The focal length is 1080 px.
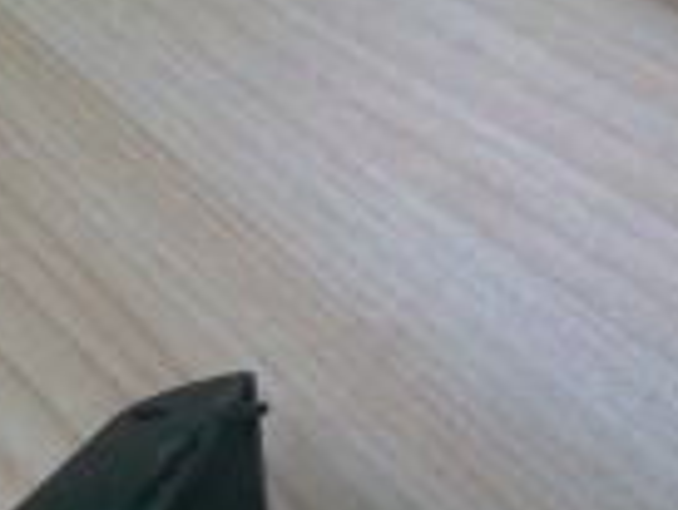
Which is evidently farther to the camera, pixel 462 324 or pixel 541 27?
pixel 541 27

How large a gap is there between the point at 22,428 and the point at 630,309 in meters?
0.066

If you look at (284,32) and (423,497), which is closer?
(423,497)

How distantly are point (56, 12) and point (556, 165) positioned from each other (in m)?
0.071

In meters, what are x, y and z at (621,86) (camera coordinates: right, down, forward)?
(0.036, -0.021, 0.134)

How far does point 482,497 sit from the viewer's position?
10.7cm

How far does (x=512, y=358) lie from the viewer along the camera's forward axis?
115 millimetres

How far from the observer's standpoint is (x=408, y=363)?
11.7 centimetres

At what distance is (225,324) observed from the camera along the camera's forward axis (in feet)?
0.408

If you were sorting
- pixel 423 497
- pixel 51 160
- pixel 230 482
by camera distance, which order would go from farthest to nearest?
pixel 51 160
pixel 423 497
pixel 230 482

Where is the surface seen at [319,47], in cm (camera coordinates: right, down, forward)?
(-0.2, -2.7, 14.6)

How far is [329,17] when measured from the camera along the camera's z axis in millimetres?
148

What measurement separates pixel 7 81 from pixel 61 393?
0.156 feet

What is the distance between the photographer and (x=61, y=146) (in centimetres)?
14.3

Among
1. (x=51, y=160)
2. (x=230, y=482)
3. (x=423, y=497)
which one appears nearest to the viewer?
(x=230, y=482)

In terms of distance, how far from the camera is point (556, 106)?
13.4 cm

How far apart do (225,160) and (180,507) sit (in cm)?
6.9

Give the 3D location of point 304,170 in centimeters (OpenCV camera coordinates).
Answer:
(-0.3, -1.0, 13.5)

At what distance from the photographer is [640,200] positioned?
124 millimetres

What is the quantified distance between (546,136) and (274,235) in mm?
35

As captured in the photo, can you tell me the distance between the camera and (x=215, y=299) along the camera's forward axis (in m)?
0.126

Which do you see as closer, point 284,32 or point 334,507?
point 334,507

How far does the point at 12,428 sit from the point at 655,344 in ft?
0.225
